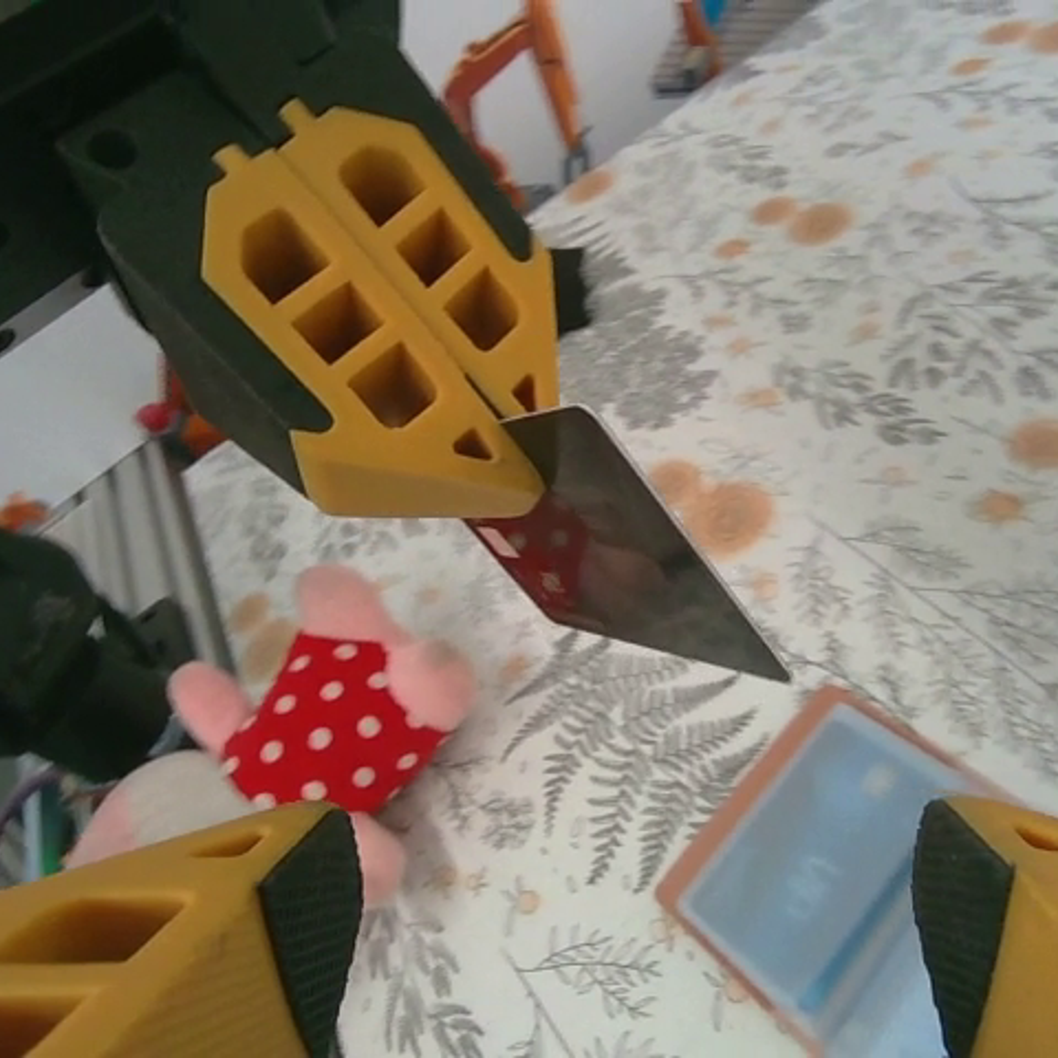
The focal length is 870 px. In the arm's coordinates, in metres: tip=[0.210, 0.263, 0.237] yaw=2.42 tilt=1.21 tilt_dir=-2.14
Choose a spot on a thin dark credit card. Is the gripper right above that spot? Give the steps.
Thin dark credit card: pixel (602, 560)
Where the gripper would land: below the picture
Offset right in the picture: about -0.013 m
Offset up in the picture: about 0.058 m
Picture right, in the arm's axes = (cos(yaw), sin(yaw)) = (cos(2.42), sin(2.42)) = (-0.751, 0.661)
Picture up, in the arm's axes = (-sin(yaw), cos(yaw)) = (-0.661, -0.751)
Move = offset right * picture right + offset up * picture up = -0.013 * (-0.751, 0.661) + 0.058 * (-0.661, -0.751) = (-0.029, -0.052) m
Target = tip + move = (0.210, 0.263) + (-0.029, -0.052) = (0.181, 0.211) m
Distance to move = sqrt((-0.029)^2 + (-0.052)^2) = 0.060 m
Lined up (within 0.02 m)? 0.060 >= 0.02, so no
